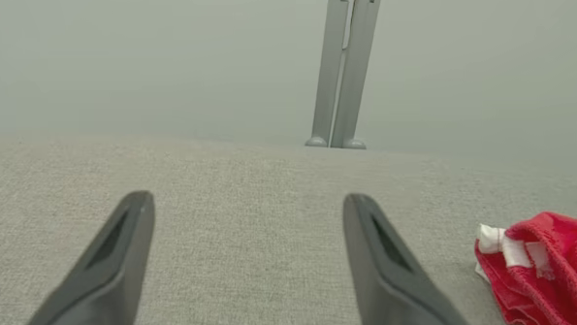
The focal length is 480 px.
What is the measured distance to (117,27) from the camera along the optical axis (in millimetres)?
723

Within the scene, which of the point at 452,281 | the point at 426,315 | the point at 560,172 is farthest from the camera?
the point at 560,172

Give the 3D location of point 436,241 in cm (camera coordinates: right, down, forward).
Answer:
(10.5, 5.6, 34.7)

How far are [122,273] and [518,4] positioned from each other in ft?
2.70

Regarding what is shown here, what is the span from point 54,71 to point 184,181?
48.8 cm

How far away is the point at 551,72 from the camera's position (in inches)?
32.12

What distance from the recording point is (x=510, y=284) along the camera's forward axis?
27.4 centimetres

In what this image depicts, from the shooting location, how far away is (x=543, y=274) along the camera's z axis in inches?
10.38

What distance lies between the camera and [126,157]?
42.5 centimetres

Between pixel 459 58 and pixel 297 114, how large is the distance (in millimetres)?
269

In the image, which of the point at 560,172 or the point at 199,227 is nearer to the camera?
the point at 199,227

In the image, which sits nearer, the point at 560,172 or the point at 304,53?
the point at 560,172

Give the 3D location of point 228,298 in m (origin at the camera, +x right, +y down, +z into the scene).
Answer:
(-0.035, 0.080, 0.274)

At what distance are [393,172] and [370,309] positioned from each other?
1.218 ft

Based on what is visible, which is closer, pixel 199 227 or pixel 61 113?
pixel 199 227

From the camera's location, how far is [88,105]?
772mm

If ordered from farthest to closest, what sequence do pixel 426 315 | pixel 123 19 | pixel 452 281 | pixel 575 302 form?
1. pixel 123 19
2. pixel 452 281
3. pixel 575 302
4. pixel 426 315

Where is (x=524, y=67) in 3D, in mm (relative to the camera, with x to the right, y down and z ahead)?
(376, -152, 807)

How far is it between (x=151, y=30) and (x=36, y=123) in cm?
26.4

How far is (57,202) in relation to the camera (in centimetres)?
34.7

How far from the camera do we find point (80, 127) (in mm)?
785

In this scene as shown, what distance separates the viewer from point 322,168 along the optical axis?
44.1 centimetres

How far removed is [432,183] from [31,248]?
1.078 ft
